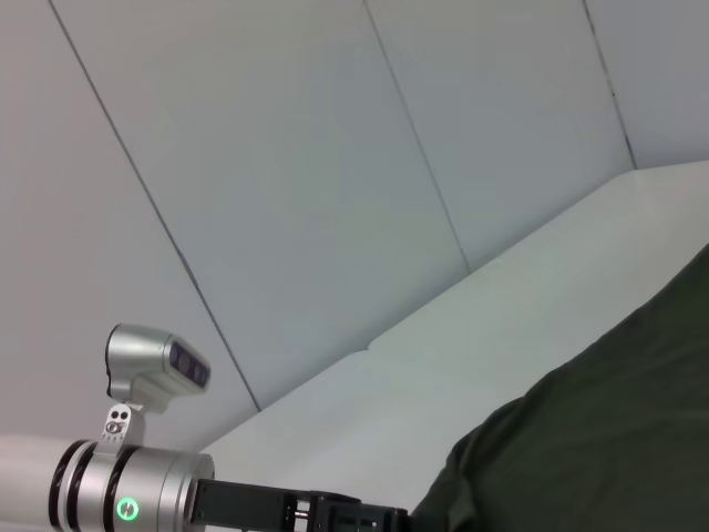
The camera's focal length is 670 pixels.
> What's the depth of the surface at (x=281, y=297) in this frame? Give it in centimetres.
Approximately 90 centimetres.
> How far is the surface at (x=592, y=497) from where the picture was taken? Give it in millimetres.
It's roughly 465 millimetres from the lens.
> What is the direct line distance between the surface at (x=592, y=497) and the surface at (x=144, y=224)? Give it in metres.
The distance is about 0.58 metres.
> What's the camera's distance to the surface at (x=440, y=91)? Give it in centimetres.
I'd estimate 100 centimetres.
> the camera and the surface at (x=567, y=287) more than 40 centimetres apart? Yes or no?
Yes
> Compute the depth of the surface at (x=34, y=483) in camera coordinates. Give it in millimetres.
I'd estimate 387 millimetres.
